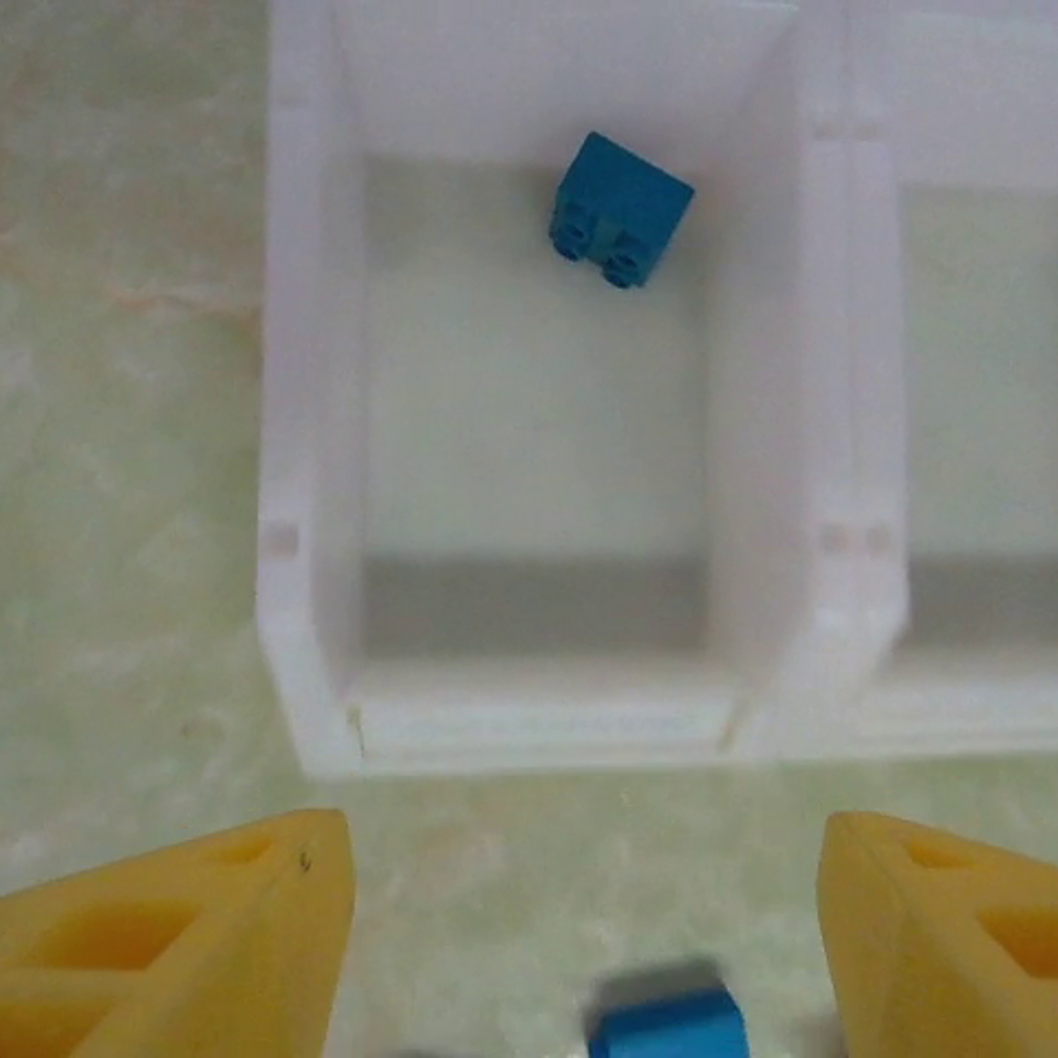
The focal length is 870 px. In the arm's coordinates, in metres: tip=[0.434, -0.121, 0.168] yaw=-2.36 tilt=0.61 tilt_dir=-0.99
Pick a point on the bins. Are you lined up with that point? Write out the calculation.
Bins: pixel (532, 719)
Where the gripper would land if it went straight down: (520, 694)
Error right in the picture ≈ 0.003 m
Error up in the picture ≈ -0.006 m
Picture right, in the arm's axes = (cos(yaw), sin(yaw)) = (cos(-2.36), sin(-2.36)) = (-0.710, -0.704)
Picture up, in the arm's axes = (-sin(yaw), cos(yaw)) = (0.704, -0.710)
Move = error right × picture right + error up × picture up = 0.003 × (-0.710, -0.704) + (-0.006) × (0.704, -0.710) = (-0.006, 0.002) m
New position = tip + move = (0.434, -0.121) + (-0.006, 0.002) = (0.428, -0.119) m
Length of the move = √((-0.006)² + 0.002²) = 0.006 m
Lined up (within 0.02 m)? 0.006 < 0.02, so yes
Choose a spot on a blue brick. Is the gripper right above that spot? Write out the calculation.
Blue brick: pixel (664, 1028)
Where the gripper would land if it went straight down: (520, 694)
Error right in the picture ≈ 0.043 m
Error up in the picture ≈ -0.093 m
Picture right, in the arm's axes = (cos(yaw), sin(yaw)) = (cos(-2.36), sin(-2.36)) = (-0.710, -0.704)
Picture up, in the arm's axes = (-sin(yaw), cos(yaw)) = (0.704, -0.710)
Move = error right × picture right + error up × picture up = 0.043 × (-0.710, -0.704) + (-0.093) × (0.704, -0.710) = (-0.096, 0.036) m
New position = tip + move = (0.434, -0.121) + (-0.096, 0.036) = (0.338, -0.085) m
Length of the move = √((-0.096)² + 0.036²) = 0.103 m
Lined up (within 0.02 m)? 0.103 ≥ 0.02, so no
